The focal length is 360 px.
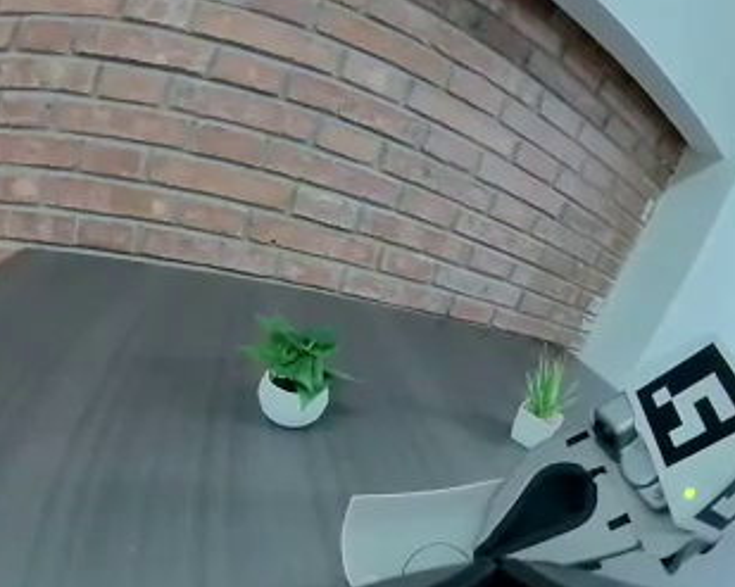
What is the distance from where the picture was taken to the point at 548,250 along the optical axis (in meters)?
0.785

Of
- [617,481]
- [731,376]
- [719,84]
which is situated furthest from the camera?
[719,84]

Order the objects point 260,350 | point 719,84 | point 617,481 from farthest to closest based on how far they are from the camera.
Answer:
point 719,84, point 260,350, point 617,481

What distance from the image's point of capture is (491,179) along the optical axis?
70.4 cm

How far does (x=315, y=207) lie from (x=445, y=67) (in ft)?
1.104

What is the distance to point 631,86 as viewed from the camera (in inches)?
26.09

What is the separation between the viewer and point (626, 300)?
812 millimetres

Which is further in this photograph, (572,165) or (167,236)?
(572,165)

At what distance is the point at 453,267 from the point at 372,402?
435mm

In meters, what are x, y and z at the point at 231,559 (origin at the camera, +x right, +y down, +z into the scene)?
(-0.096, 0.157, 0.192)

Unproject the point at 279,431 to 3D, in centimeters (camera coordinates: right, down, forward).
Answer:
(-8.4, 12.0, 31.9)

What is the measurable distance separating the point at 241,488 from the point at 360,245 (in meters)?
0.515

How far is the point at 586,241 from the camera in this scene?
79.6cm

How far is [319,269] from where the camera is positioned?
2.310ft

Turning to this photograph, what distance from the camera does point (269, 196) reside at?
0.644 m

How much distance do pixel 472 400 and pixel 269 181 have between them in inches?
19.04

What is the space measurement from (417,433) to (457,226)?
482mm

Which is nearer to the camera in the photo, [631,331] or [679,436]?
[679,436]

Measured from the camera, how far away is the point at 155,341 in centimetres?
41.2

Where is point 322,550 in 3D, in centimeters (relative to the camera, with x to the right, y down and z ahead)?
(-4.1, 16.8, 20.9)

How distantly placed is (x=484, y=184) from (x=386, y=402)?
1.654 feet

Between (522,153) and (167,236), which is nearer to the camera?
(167,236)

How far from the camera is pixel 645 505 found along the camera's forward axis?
0.394 ft
